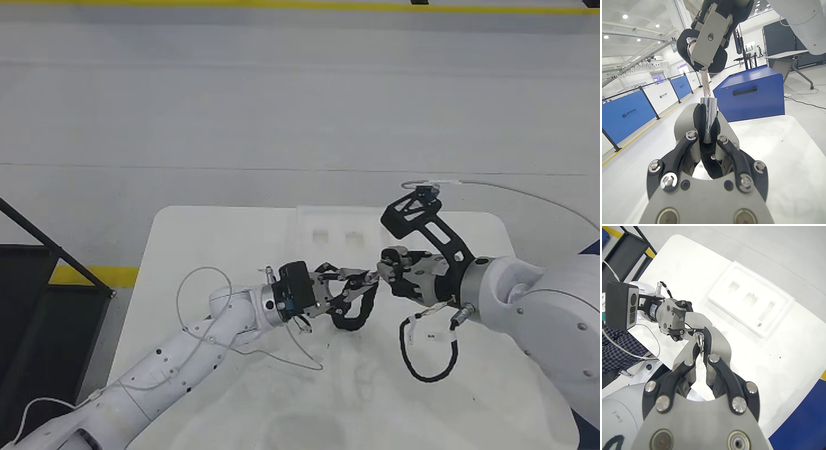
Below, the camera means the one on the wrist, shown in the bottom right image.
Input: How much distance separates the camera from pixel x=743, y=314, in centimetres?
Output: 44.6 cm
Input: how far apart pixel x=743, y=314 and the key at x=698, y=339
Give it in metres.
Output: 0.377 m
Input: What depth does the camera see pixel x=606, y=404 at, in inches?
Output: 10.5 in
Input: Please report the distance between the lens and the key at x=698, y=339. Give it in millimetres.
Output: 112 mm
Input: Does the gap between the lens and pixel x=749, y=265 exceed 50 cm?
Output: Yes
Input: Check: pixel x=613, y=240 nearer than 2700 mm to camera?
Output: Yes
